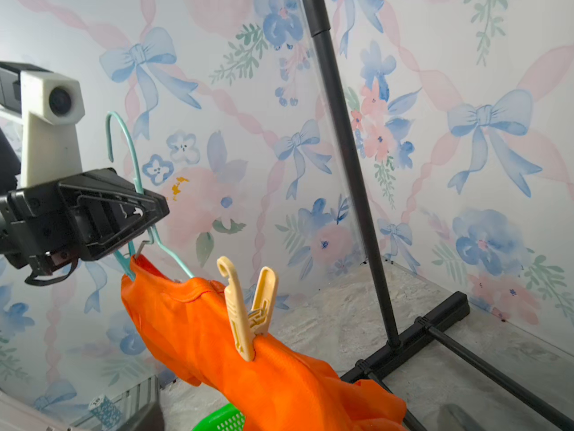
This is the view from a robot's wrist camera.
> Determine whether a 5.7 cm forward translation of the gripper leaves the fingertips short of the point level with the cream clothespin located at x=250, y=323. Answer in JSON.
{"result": true}
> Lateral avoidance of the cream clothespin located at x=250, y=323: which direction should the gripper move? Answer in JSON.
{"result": "right"}
